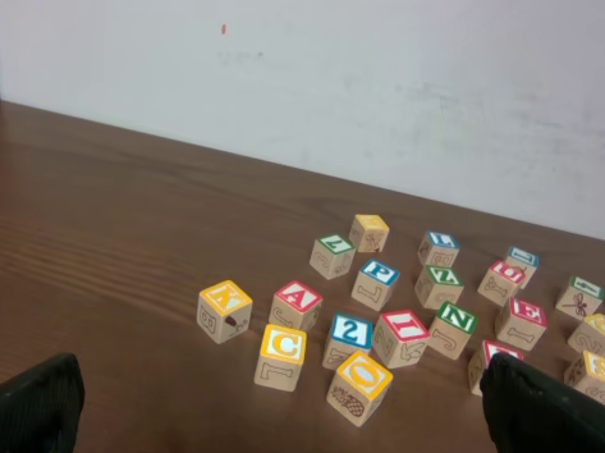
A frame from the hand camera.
<question>State the up/down offset of the cube located at x=362, y=378 from the gripper's pointing line in the gripper frame. Report lengths in mm. Digits only. Use signs: + is down.</question>
<answer>133</answer>
<question>Which way to the cube located at x=362, y=378 from the tool tip, left or right?</question>
<answer>right</answer>
<question>Determine if the end effector, advanced 100 millimetres along its pointing direction, would still be short of the cube located at x=362, y=378. Write 1 for yes and 0 for no.</question>
<answer>1</answer>
